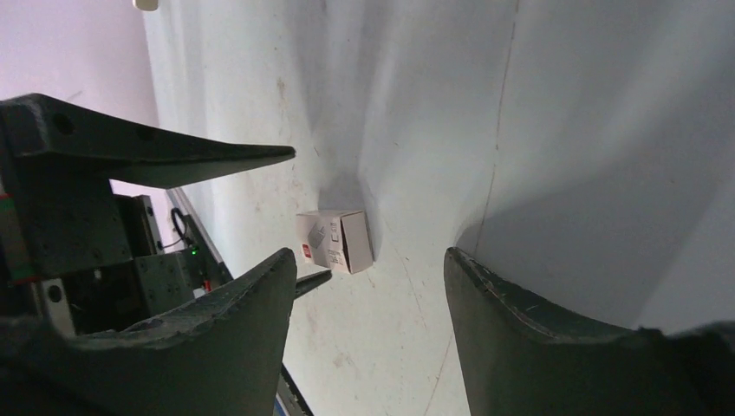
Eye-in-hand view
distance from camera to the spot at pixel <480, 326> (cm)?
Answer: About 9.8 centimetres from the camera.
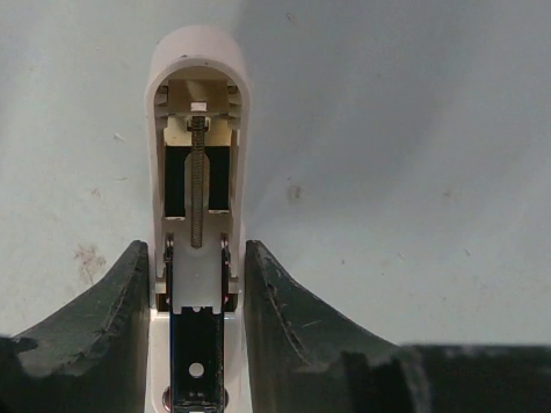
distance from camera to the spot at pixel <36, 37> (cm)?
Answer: About 14.9 centimetres from the camera.
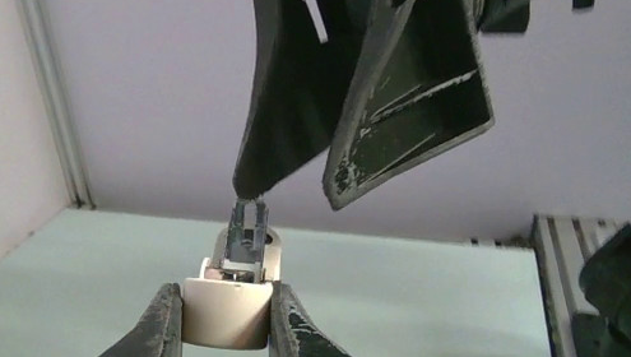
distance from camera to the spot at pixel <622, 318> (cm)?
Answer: About 43.4 centimetres from the camera.
